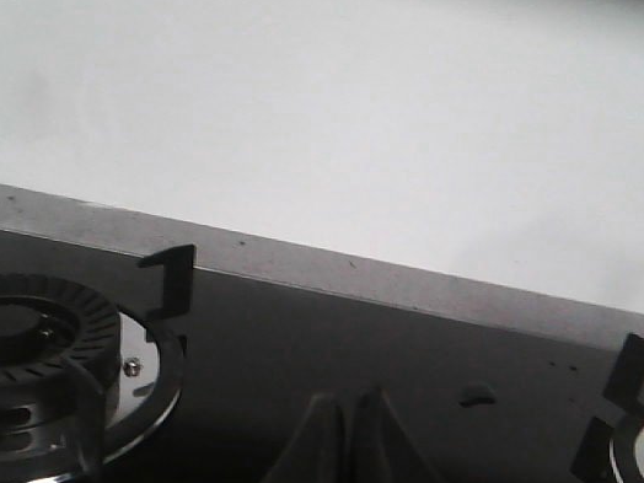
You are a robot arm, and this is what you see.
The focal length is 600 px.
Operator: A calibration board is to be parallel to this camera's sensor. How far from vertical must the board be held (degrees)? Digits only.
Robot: 26
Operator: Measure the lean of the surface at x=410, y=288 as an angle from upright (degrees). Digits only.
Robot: 90
